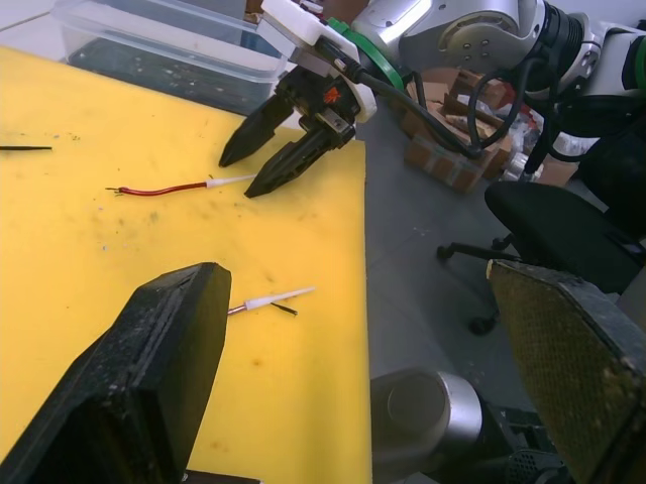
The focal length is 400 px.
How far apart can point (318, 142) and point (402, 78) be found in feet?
0.265

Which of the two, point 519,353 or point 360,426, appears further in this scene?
point 360,426

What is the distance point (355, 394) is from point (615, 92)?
304mm

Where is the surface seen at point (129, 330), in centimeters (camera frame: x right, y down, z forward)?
(-3.2, 1.5, 6.6)

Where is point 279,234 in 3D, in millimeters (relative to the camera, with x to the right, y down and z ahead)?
(-29, -5, 273)

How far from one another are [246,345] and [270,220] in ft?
0.337

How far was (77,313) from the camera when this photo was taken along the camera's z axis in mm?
193

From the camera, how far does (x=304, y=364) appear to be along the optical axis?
205 millimetres

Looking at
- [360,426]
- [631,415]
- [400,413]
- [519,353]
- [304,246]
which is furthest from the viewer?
[400,413]

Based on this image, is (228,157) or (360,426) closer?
(360,426)

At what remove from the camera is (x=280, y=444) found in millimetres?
173

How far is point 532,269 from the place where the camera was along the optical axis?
89 millimetres

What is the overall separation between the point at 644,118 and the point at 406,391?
31.0cm

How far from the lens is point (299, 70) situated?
29.0cm

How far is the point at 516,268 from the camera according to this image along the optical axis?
92mm

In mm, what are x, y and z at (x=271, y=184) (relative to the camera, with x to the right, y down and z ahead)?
(-37, -43, 297)

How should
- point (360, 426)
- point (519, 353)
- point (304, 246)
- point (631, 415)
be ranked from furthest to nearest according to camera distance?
point (304, 246) → point (360, 426) → point (519, 353) → point (631, 415)

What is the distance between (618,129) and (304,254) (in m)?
0.290

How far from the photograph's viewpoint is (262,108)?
0.321 metres

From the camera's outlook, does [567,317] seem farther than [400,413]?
No

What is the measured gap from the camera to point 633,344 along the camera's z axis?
0.202ft

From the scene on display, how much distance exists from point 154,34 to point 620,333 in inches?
17.53

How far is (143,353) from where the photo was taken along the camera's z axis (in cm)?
6.1
